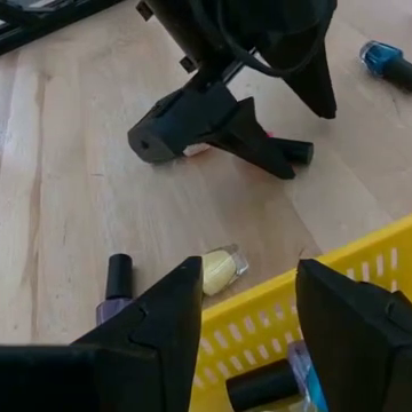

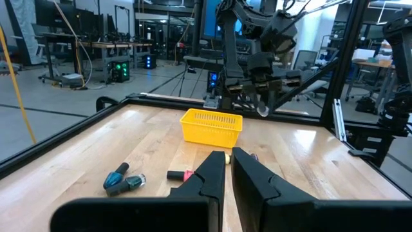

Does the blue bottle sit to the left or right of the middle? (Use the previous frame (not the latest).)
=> Right.
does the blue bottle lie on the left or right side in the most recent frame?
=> Left.
